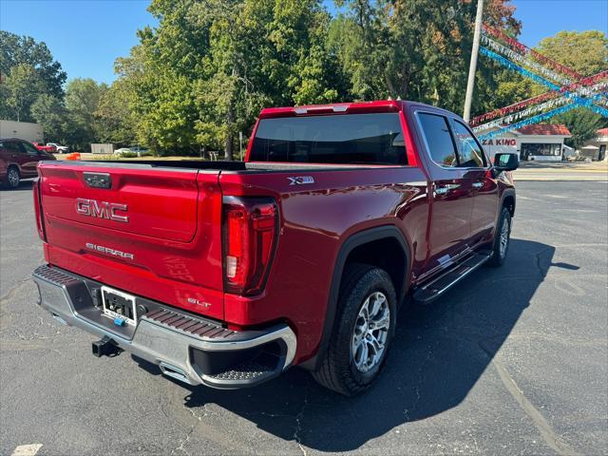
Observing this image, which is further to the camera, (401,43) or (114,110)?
(114,110)

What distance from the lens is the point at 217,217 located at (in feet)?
6.44

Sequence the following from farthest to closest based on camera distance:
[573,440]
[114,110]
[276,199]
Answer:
1. [114,110]
2. [573,440]
3. [276,199]

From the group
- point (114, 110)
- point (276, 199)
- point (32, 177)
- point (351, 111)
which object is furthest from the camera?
point (114, 110)

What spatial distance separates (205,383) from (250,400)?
0.96 metres

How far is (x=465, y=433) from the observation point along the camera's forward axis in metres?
2.56

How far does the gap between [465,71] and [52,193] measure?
93.6 feet

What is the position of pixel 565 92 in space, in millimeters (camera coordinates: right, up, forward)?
(17279, 8937, 27609)

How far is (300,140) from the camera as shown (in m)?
4.24

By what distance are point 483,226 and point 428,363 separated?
92.0 inches

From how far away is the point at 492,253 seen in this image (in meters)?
5.50

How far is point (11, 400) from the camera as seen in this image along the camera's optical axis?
284 centimetres

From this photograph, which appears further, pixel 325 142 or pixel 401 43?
pixel 401 43

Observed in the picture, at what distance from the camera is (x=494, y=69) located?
94.2 feet

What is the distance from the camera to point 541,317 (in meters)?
4.36

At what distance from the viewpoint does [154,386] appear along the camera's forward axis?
3033mm

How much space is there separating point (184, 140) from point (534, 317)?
114 ft

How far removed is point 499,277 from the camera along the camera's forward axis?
18.5 ft

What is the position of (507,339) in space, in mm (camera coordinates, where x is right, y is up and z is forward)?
(1871, -1025, 3840)

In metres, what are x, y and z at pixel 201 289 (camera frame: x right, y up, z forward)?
(-0.52, -0.31, 2.12)

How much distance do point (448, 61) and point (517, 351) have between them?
27.2m

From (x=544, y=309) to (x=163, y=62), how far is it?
1420 inches

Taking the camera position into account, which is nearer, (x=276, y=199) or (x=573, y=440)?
(x=276, y=199)
